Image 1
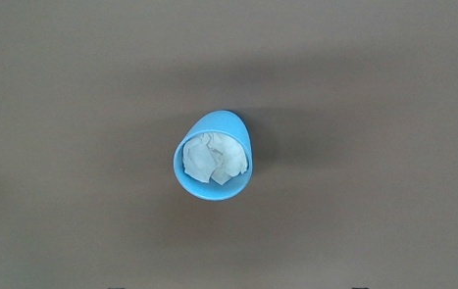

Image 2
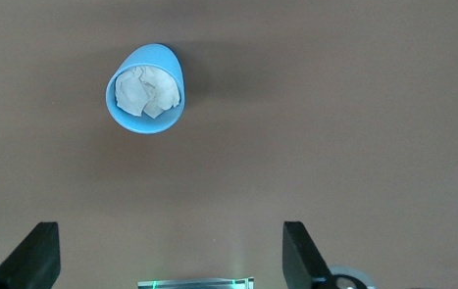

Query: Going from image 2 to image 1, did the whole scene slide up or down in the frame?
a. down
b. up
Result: a.
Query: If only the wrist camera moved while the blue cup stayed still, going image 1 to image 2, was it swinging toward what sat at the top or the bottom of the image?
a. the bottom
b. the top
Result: a.
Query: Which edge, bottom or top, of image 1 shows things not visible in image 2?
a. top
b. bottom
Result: a.
